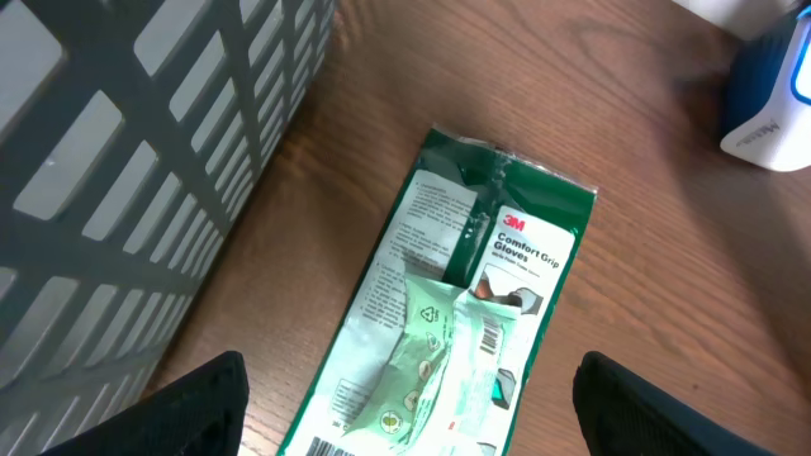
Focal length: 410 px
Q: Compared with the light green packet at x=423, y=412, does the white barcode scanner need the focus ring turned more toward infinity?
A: Yes
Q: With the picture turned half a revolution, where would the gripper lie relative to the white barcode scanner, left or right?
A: Right
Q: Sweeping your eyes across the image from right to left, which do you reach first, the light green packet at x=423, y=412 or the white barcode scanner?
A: The white barcode scanner
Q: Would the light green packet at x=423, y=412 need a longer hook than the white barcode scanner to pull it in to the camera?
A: No
